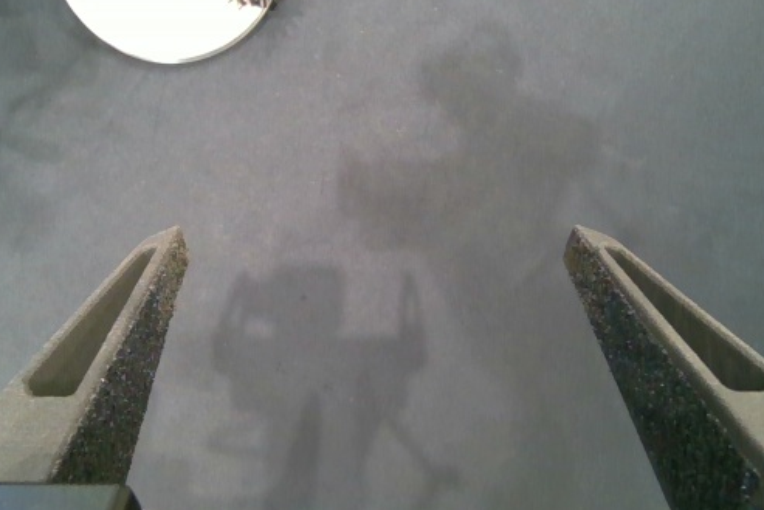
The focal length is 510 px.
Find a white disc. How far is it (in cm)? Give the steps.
Location: (165, 24)
Edges: (84, 24), (256, 24)
Size in pixels = 256 − 84 = 172 px
Real size ≈ 10.3 cm
Distance from the camera = focal length × real size / size in pixels = 510 × 10.3 / 172 = 30.5 cm
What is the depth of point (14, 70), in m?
0.31
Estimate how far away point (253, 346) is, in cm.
31.3
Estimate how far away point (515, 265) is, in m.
0.32
